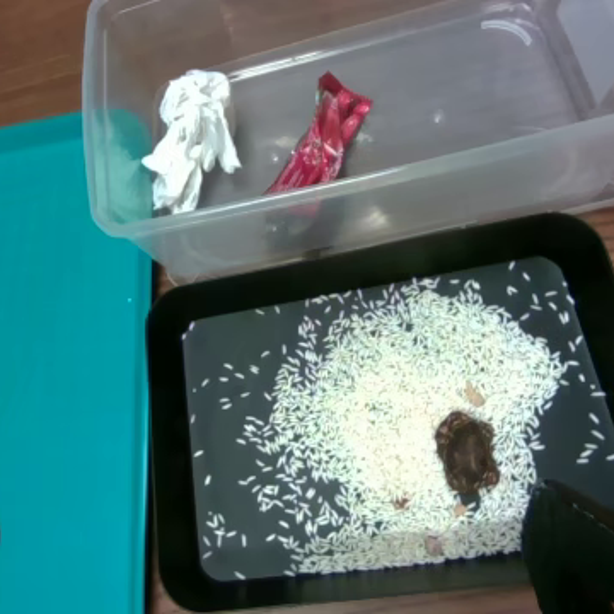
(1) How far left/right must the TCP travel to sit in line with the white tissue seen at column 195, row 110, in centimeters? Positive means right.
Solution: -4.4
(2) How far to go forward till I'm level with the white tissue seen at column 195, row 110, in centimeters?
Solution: 33.1
